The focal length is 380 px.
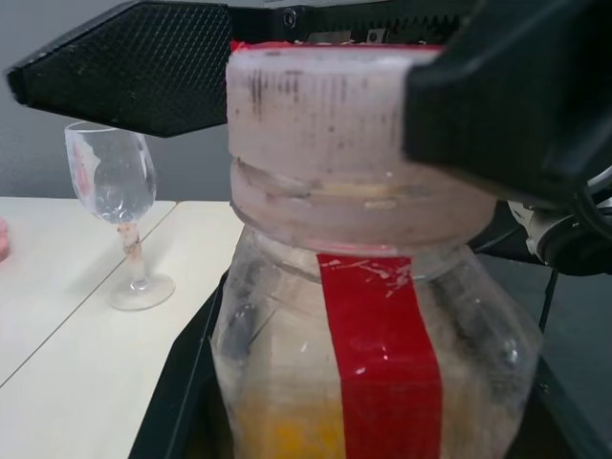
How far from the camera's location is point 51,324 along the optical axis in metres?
0.366

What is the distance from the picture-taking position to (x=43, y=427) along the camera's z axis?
0.266 metres

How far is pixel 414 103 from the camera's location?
2.22 inches

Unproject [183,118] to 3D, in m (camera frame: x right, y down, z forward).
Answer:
(-0.031, -0.029, 0.096)

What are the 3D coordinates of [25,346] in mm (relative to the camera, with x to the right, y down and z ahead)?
(-253, 104, 338)

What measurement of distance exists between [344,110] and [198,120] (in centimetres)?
5.5

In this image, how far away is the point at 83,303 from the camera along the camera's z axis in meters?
0.394

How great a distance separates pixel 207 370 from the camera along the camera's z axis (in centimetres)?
6.2

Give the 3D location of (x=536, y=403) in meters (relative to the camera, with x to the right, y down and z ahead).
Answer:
(0.039, 0.028, 0.062)

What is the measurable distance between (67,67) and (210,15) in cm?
3.7

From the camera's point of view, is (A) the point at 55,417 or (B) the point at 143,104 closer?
(B) the point at 143,104

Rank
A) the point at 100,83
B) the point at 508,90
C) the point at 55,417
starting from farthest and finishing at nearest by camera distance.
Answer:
the point at 55,417, the point at 100,83, the point at 508,90

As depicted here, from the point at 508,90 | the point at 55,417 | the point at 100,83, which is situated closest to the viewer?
the point at 508,90

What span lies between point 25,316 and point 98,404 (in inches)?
6.40

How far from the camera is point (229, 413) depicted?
0.062 meters

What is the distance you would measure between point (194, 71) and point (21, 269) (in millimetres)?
484

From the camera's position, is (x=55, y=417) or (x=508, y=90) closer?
(x=508, y=90)

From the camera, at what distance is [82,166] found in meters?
0.320

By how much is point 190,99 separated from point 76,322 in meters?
0.359

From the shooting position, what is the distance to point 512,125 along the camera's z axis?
0.055 meters

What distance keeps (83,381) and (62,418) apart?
0.034 meters

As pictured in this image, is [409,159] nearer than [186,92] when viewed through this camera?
Yes

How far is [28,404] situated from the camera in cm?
28.4
